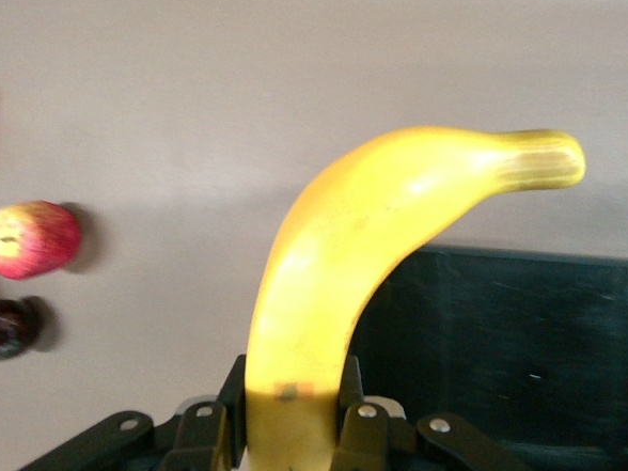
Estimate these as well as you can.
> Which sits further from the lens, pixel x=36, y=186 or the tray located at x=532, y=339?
pixel x=36, y=186
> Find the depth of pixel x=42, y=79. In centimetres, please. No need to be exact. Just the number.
41
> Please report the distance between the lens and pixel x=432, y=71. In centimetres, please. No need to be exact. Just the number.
34
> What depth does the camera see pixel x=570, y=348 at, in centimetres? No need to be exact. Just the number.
34
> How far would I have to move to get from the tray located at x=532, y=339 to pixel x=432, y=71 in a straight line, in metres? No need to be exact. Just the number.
0.24
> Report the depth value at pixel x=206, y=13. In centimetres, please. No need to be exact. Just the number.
38
